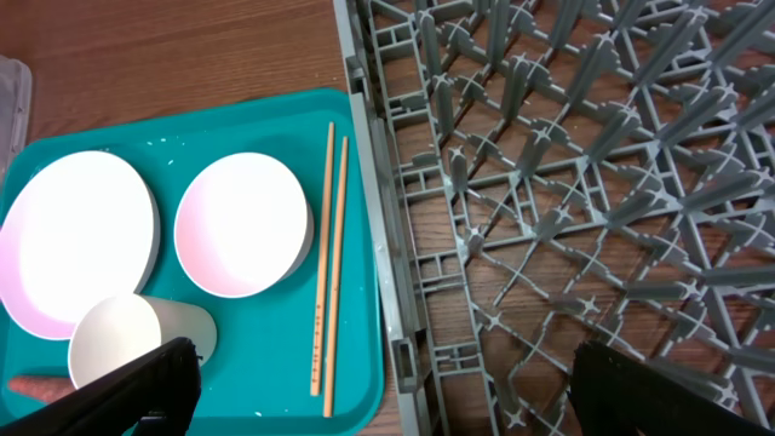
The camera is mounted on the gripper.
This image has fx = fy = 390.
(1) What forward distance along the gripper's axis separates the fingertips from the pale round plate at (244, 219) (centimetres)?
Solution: 25.4
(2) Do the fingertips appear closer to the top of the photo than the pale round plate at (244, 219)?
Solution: No.
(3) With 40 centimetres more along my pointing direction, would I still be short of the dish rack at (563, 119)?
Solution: No.
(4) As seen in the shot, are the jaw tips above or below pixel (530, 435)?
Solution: Above.
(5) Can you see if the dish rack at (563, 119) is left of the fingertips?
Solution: No.
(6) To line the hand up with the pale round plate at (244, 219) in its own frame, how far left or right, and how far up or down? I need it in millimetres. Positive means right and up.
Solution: [-130, -82]
